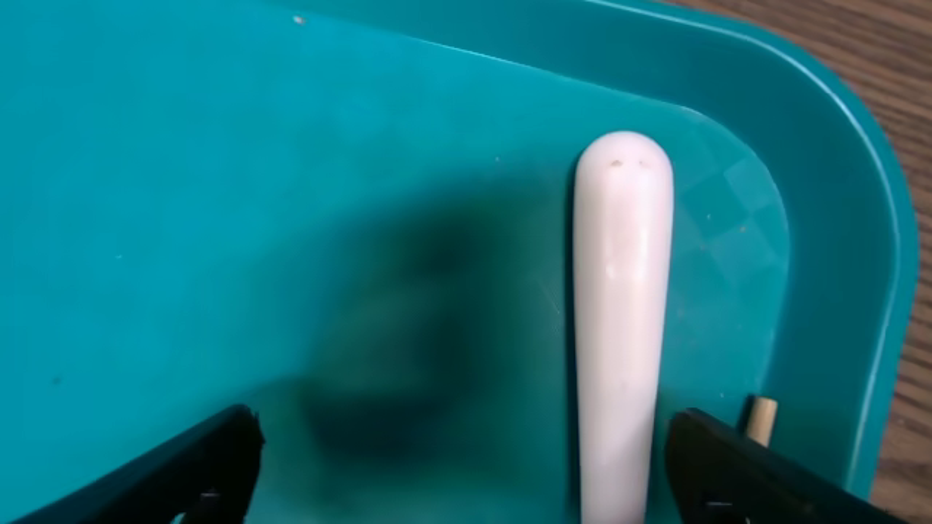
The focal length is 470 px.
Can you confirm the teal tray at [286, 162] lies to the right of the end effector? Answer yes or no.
no
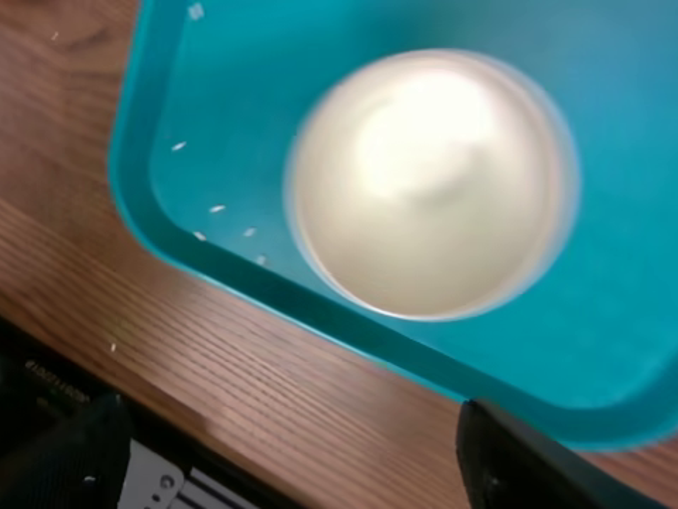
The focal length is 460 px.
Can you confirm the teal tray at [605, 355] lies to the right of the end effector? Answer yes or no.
yes
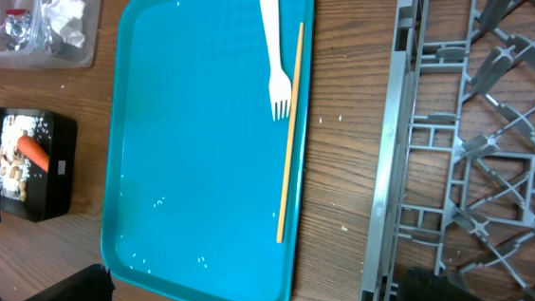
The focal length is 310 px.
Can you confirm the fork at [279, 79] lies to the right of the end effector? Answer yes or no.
yes
